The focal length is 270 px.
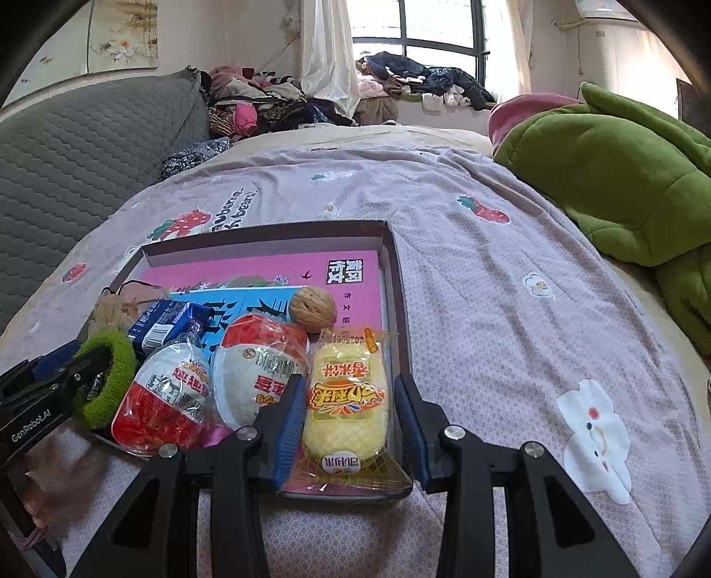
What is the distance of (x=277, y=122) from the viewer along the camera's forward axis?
1301 millimetres

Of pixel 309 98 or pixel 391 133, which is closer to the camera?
pixel 391 133

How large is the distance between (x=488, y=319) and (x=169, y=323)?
241mm

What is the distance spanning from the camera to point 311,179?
1.395 feet

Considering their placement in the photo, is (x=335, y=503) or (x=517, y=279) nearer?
(x=335, y=503)

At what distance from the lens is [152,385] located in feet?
0.359

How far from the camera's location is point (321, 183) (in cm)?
40.6

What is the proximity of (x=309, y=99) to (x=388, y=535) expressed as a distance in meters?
2.191

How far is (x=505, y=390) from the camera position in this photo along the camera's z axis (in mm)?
150

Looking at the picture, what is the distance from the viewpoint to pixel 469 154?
494mm

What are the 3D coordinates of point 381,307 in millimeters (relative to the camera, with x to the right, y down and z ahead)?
(22, -2, 204)

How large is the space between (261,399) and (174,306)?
0.127 meters

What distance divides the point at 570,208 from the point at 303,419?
50.9 centimetres

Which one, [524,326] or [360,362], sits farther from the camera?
[524,326]

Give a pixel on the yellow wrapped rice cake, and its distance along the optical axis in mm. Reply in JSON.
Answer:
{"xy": [349, 400], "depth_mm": 106}

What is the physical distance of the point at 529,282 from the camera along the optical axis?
218mm

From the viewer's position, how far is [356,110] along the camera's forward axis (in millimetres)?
1813

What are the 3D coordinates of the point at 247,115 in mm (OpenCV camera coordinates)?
(-608, -1126, 1192)
